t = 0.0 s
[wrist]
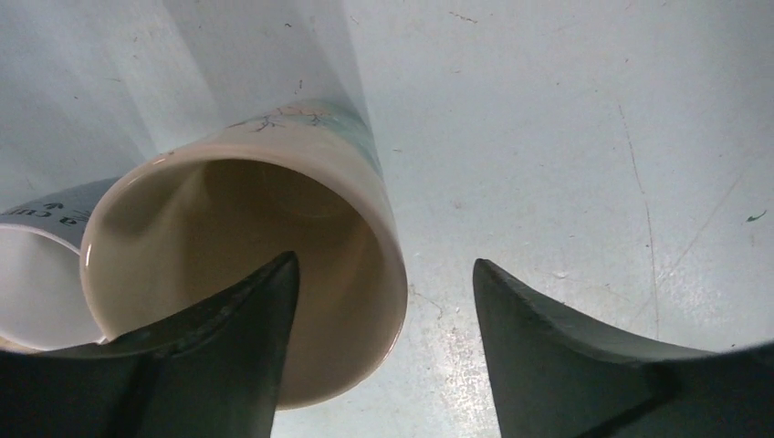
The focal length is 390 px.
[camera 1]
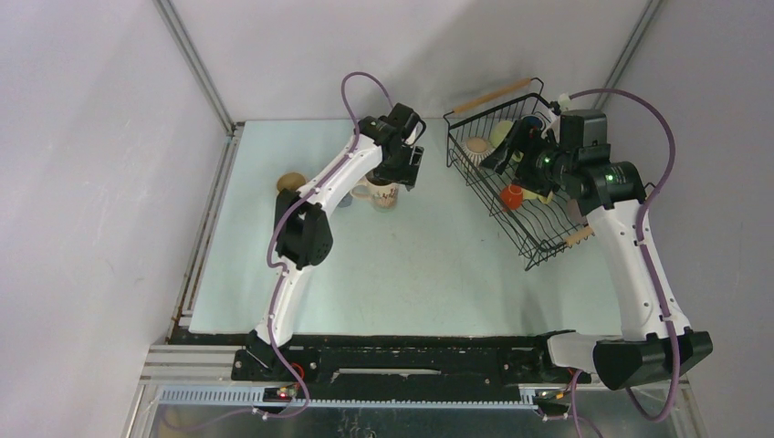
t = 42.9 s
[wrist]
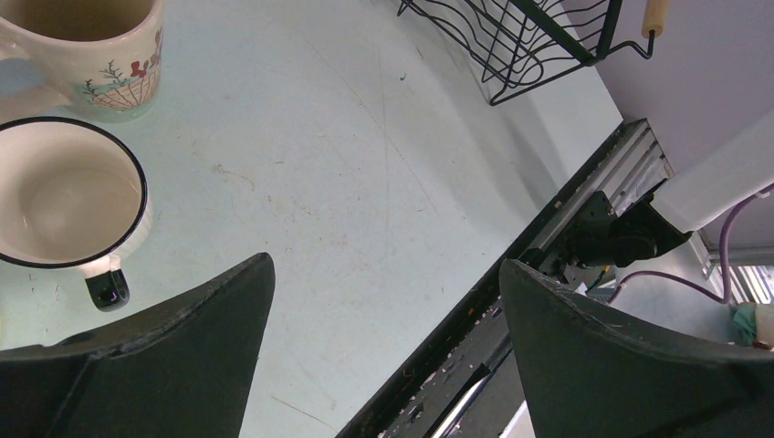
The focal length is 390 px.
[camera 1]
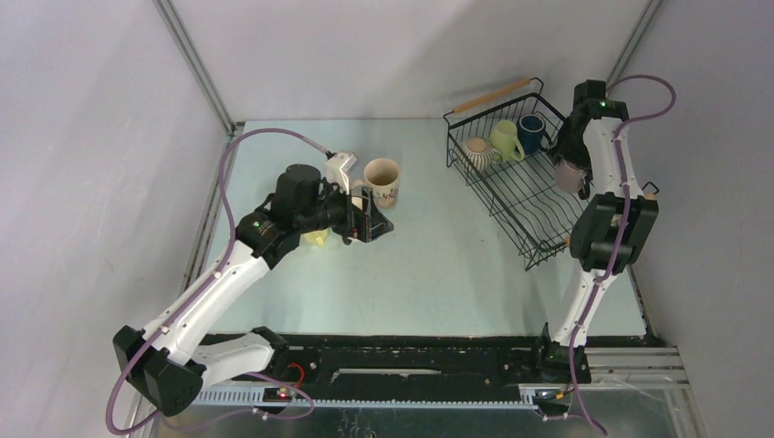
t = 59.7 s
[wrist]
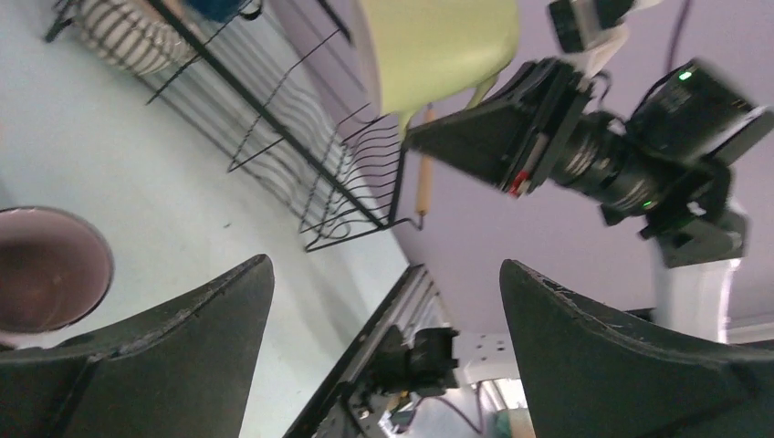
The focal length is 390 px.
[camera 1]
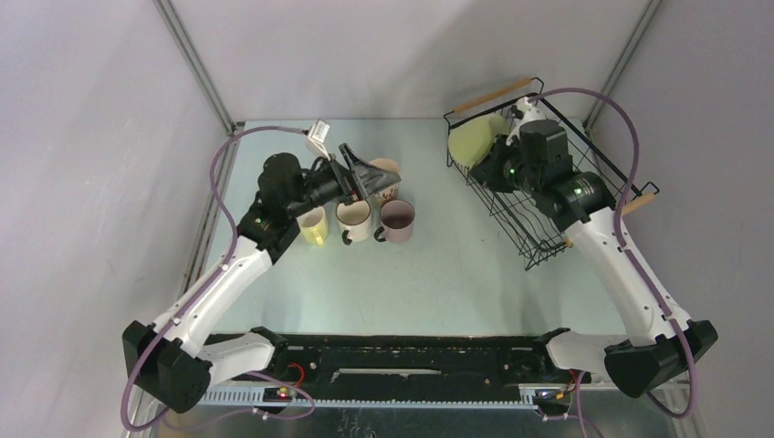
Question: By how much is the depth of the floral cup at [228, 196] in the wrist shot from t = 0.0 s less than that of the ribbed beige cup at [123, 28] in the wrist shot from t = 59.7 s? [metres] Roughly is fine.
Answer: 0.21 meters.

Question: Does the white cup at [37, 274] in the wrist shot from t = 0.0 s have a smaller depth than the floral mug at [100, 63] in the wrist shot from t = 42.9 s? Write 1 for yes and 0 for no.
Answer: 1

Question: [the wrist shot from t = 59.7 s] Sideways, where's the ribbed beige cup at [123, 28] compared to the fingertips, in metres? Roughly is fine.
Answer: 0.27 meters to the left.

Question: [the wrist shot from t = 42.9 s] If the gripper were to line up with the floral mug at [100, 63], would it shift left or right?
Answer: Left.

